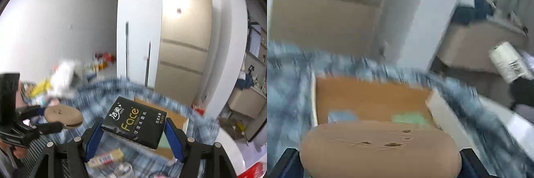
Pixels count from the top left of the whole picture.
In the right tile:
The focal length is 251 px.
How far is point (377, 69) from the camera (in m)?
0.52
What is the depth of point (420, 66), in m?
1.61
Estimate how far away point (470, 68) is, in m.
1.75
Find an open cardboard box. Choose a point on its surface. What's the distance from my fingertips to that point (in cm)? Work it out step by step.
Where the fingertips would meet: pixel (379, 150), depth ~ 13.1 cm
Open cardboard box: pixel (371, 96), depth ~ 45.6 cm
Ahead = object depth - fingertip depth = 45.6 - 13.1 = 32.5 cm
Right of the fingertips ~ -1.4 cm
Down from the fingertips ~ -1.6 cm
Distance = sqrt(ahead**2 + right**2 + down**2) = sqrt(32.5**2 + (-1.4)**2 + (-1.6)**2) = 32.6 cm
